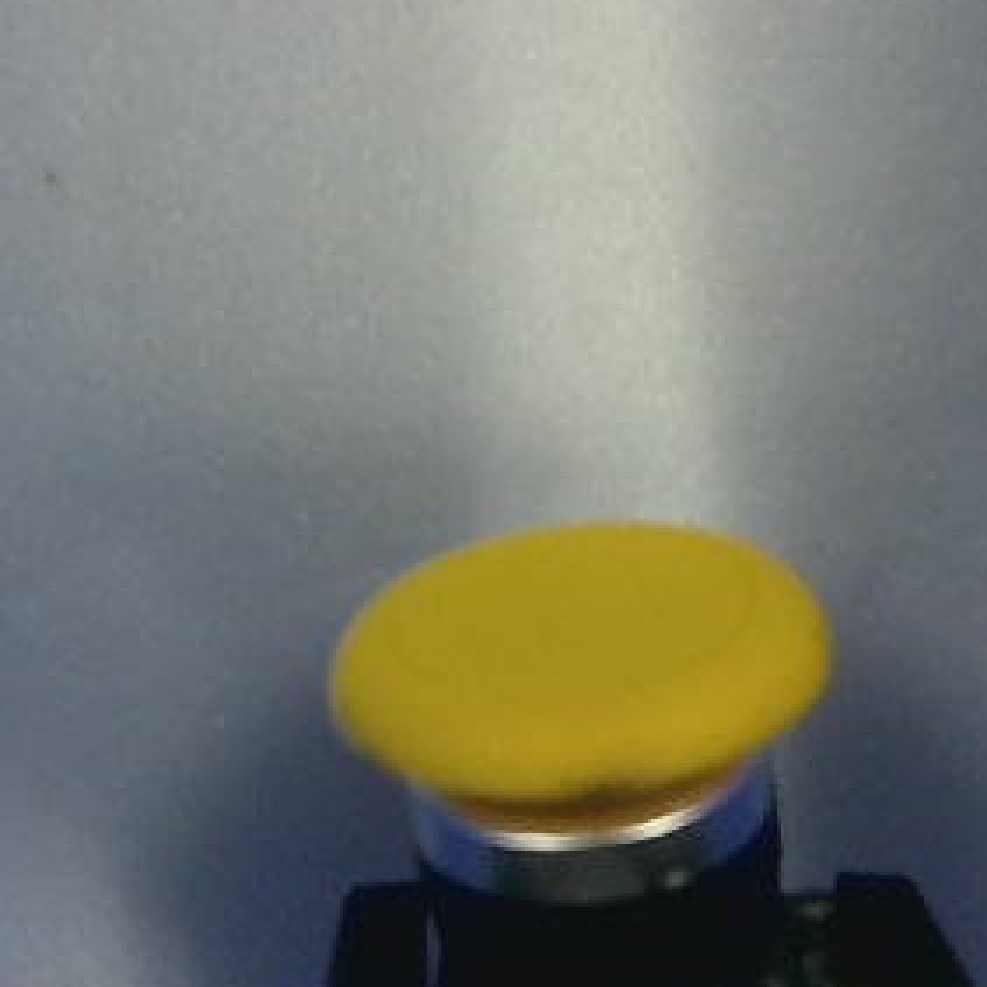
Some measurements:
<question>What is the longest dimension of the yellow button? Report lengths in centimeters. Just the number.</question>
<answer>4.1</answer>
